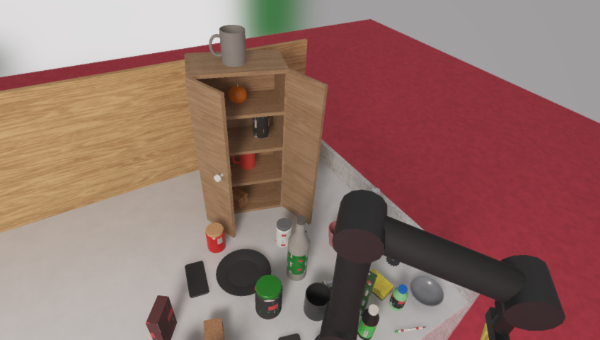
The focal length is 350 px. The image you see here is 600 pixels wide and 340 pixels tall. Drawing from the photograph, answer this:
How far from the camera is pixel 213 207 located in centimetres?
141.6

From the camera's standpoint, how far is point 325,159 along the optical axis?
1.83 meters

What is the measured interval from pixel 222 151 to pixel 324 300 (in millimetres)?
630

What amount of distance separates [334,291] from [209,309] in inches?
22.08

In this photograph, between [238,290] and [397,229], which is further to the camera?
[238,290]

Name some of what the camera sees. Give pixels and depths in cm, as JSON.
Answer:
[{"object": "mug", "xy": [317, 298], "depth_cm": 125.8}, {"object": "jar", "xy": [283, 232], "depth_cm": 135.9}, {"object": "block", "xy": [239, 197], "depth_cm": 152.8}, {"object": "bottle", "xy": [368, 322], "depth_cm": 109.2}]

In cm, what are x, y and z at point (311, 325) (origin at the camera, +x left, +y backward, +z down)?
(-3.9, -118.6, 52.0)

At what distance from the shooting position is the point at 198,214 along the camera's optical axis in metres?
1.53

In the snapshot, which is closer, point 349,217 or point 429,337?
point 349,217

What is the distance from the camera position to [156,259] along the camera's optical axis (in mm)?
1345

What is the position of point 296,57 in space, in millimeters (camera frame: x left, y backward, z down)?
(15, -1689, -538)

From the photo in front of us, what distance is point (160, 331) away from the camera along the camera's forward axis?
1031 mm

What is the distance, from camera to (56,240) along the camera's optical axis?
4.540 feet

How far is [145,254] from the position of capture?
1359 mm

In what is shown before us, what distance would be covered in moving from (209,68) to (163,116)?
0.45 meters

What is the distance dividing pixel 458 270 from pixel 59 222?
4.927ft

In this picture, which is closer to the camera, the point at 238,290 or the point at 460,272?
the point at 460,272

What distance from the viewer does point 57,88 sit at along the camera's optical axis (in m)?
1.22
